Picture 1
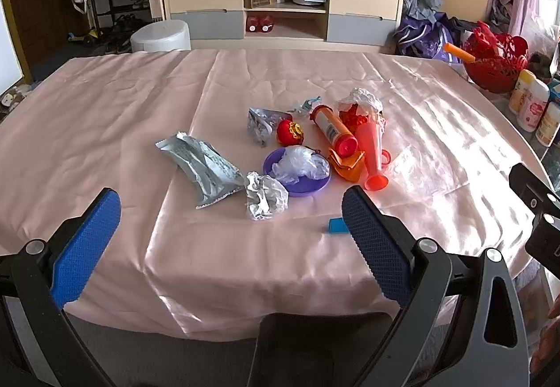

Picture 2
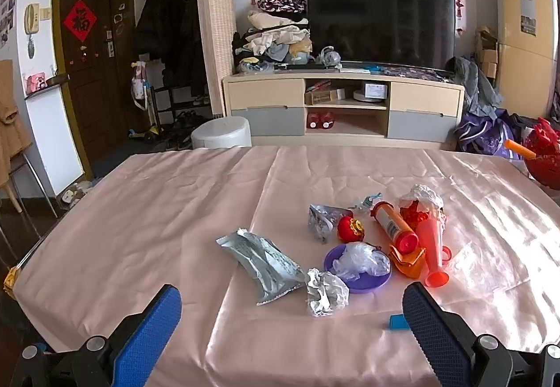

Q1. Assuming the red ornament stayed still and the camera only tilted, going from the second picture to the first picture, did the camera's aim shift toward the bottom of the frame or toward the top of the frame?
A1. toward the bottom of the frame

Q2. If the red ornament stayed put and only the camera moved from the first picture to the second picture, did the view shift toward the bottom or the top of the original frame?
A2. the top

